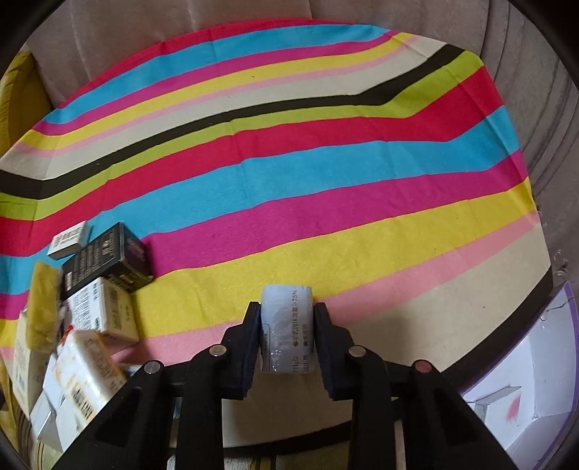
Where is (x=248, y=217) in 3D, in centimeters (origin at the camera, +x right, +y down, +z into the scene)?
(-2.9, -2.5, 17.5)

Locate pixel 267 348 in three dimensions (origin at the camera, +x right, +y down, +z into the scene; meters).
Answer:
(-0.008, 0.045, 0.095)

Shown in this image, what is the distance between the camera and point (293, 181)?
0.632 ft

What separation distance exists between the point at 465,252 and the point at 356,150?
0.500 feet

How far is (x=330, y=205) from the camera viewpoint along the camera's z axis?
0.581 feet

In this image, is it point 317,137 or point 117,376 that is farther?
point 317,137

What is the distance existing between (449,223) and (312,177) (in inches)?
5.36

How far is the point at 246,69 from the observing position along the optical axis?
31.8 cm

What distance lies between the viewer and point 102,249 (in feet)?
0.396

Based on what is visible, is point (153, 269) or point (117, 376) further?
point (153, 269)

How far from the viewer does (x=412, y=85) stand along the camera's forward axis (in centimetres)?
23.8

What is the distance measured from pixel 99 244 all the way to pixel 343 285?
18.0cm

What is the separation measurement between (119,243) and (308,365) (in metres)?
0.140

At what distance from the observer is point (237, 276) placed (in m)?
0.150

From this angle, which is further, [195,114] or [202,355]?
[195,114]

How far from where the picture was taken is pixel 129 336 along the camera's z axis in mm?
115

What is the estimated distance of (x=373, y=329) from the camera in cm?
12.7

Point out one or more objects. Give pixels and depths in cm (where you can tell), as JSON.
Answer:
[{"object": "yellow sponge", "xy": [43, 307]}, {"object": "pale roll", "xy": [288, 329], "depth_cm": 9.8}]
